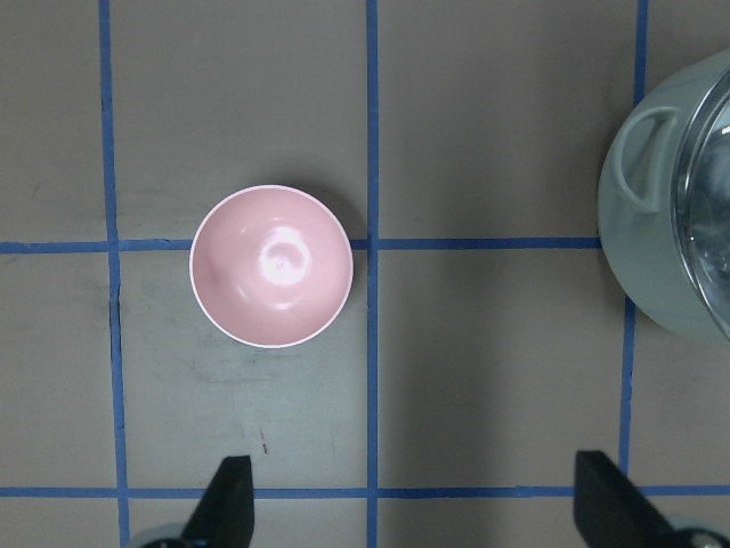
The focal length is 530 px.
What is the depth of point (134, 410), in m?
0.50
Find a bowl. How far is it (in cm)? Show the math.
Position in the image: (269, 251)
Edge pixels: (213, 208), (329, 325)
Size in the image = √((329 - 213)² + (325 - 208)²) = 165 px
Real size ≈ 13.5 cm
Depth = focal length × real size / size in the image = 530 × 13.5 / 165 = 43.4 cm
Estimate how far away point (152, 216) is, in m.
0.48
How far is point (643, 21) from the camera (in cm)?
46.9
